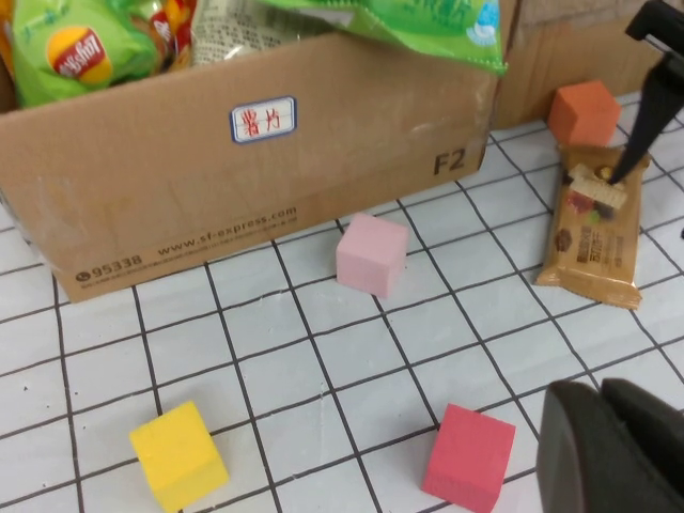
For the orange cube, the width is 5.2 cm.
